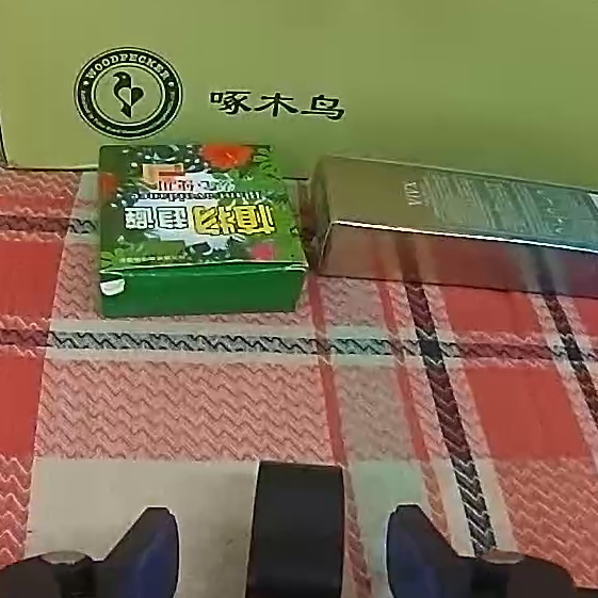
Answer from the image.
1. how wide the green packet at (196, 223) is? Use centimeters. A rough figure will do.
6 cm.
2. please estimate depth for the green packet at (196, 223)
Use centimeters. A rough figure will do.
23 cm.
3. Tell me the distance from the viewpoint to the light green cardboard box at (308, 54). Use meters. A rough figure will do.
0.25 m.
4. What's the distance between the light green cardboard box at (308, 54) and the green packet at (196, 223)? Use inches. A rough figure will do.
3 in.
